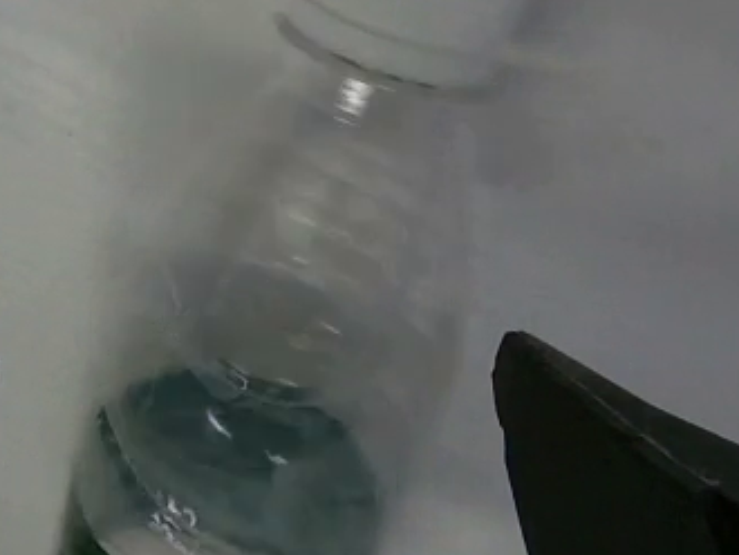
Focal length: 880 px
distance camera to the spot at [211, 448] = 0.168 metres
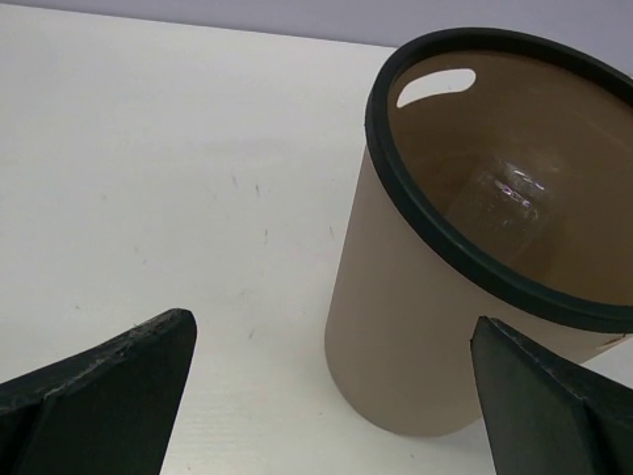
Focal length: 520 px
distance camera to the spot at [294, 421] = 0.393 metres
